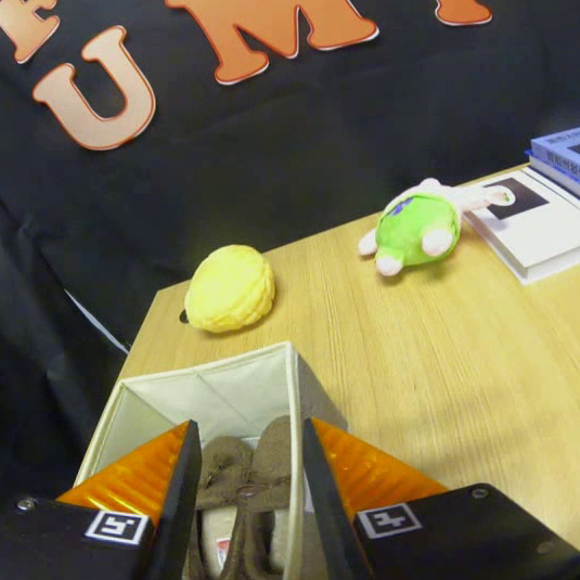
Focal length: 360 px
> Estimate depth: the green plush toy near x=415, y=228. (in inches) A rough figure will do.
17 in
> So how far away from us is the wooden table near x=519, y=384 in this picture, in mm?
276 mm
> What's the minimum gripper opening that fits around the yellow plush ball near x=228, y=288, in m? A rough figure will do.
0.15 m
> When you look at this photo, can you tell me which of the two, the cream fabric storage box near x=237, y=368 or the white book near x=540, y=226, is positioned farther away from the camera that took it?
the white book
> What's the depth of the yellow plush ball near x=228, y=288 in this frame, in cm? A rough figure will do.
55 cm
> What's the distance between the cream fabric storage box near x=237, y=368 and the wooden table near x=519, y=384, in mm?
297 mm
